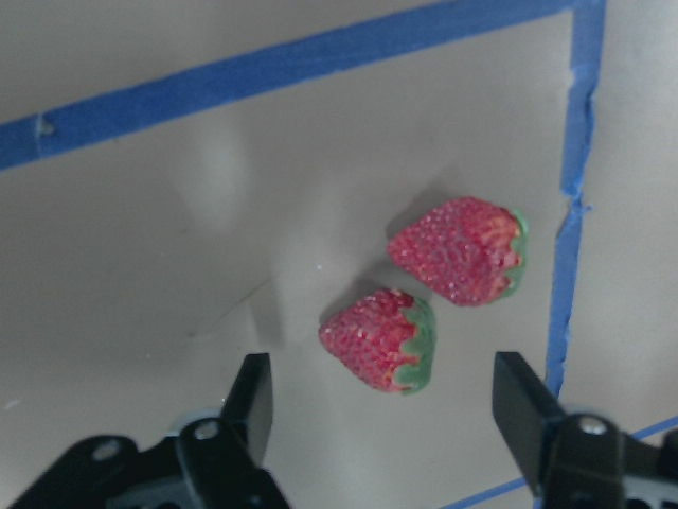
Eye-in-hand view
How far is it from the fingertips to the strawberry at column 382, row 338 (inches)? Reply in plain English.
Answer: Close to 1 inch.
